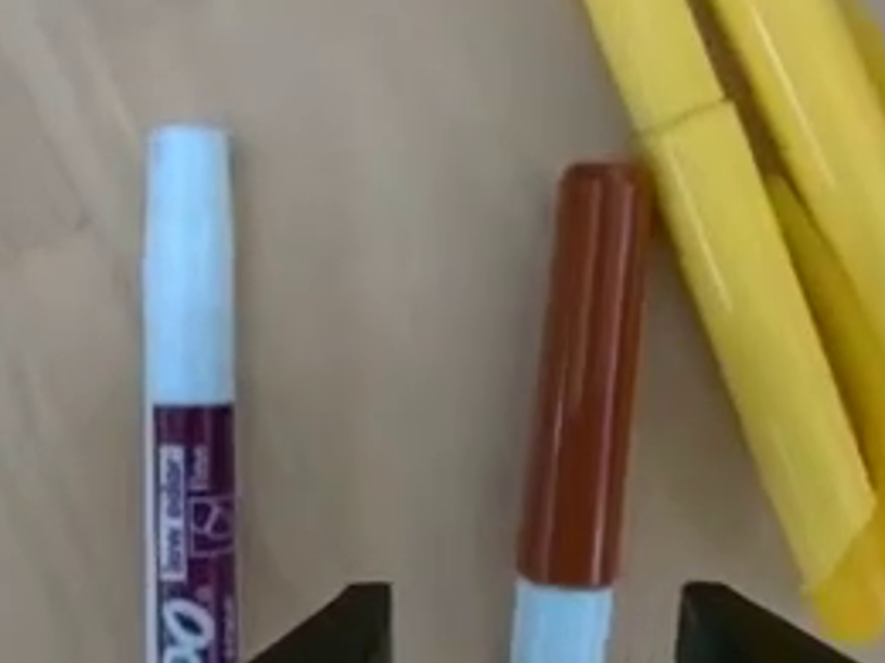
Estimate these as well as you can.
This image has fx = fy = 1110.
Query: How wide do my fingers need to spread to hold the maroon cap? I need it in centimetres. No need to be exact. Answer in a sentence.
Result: The maroon cap measures 1 centimeter across.
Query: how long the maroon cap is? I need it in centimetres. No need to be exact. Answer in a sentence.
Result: Tip to tip, the maroon cap measures about 4 centimeters.
